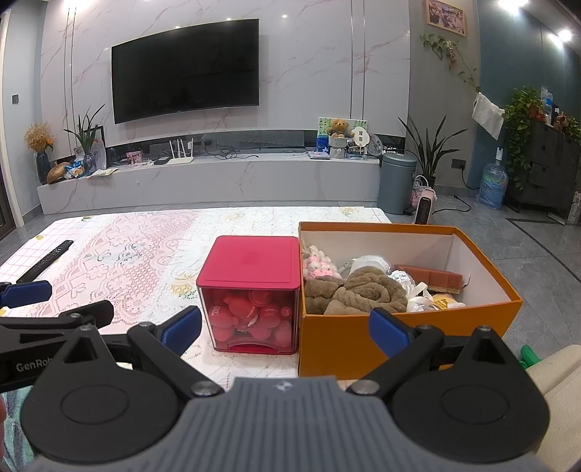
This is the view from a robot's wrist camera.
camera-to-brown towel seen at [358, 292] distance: 0.30 m
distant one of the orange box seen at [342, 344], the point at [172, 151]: The point at [172, 151]
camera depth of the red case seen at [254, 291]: 0.29 m
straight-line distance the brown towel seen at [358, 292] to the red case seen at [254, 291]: 0.12 m
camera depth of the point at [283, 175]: 1.85 m
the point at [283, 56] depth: 1.63 m
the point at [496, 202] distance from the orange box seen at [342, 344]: 2.56 m
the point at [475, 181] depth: 2.11 m
